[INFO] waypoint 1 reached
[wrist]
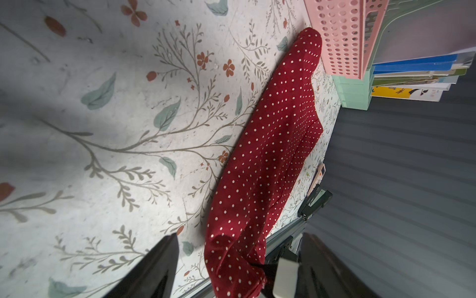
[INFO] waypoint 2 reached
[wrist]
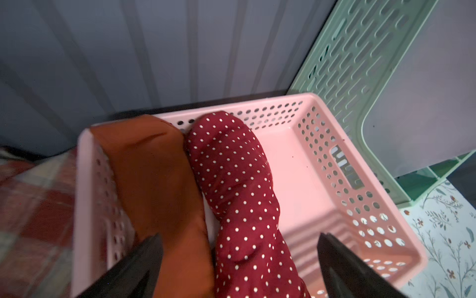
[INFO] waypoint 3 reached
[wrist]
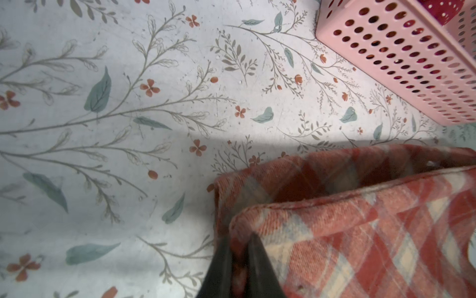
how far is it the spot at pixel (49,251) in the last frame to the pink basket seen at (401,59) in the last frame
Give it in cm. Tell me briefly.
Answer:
Somewhere around 39 centimetres.
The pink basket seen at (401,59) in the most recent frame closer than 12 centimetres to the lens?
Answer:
No
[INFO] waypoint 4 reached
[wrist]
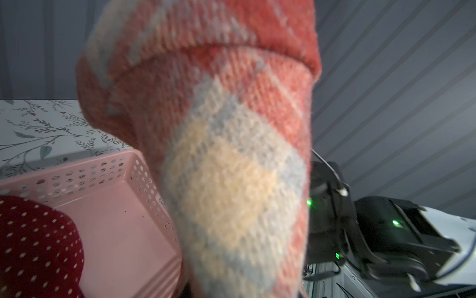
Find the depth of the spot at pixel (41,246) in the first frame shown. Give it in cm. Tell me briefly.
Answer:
Estimated at 10 centimetres.
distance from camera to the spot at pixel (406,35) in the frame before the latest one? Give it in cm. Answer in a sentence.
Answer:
I'd say 18 centimetres.
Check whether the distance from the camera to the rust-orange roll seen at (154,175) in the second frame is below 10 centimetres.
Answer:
No
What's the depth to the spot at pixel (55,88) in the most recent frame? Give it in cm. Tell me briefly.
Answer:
Roughly 38 centimetres.
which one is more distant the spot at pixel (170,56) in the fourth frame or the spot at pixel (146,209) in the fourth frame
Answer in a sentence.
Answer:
The spot at pixel (146,209) in the fourth frame is more distant.
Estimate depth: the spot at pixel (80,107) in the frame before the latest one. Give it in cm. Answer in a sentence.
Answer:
The depth is 13 centimetres.
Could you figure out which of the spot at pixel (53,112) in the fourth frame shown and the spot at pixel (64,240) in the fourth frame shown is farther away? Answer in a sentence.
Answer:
The spot at pixel (53,112) in the fourth frame shown, it's more distant.
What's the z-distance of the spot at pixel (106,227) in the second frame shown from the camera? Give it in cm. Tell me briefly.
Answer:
Around 17 centimetres.
